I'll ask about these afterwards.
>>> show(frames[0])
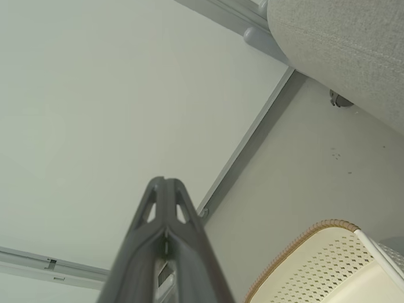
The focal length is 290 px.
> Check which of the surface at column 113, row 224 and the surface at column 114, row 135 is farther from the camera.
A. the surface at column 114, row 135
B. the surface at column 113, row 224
B
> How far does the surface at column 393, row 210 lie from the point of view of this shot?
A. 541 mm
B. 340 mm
A
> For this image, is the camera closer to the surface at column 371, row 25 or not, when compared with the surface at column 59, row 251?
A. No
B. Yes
B
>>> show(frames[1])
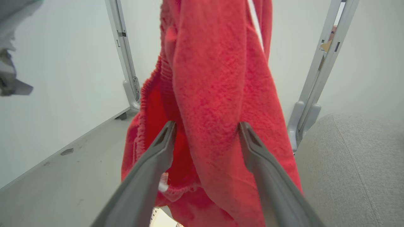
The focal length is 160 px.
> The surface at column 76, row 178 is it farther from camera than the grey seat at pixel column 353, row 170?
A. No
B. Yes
B
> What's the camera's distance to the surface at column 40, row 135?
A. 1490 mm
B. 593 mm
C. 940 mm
B
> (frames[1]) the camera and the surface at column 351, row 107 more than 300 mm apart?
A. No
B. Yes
B
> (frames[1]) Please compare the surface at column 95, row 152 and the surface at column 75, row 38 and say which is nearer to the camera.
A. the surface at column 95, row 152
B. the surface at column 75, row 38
B
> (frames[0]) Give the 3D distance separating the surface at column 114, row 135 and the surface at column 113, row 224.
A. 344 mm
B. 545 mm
A
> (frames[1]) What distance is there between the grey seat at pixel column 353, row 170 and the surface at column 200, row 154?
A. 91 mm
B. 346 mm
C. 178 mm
B
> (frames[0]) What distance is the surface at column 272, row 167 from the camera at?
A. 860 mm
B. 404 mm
A
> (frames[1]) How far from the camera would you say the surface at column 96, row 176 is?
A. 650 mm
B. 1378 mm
A
